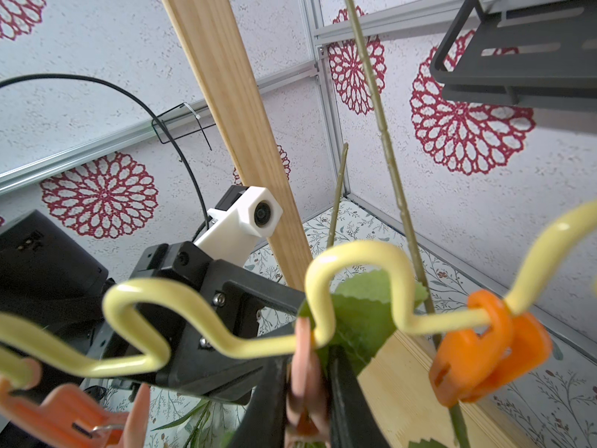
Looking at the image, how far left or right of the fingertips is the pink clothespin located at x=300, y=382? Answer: Around 0.1 inches to the left.
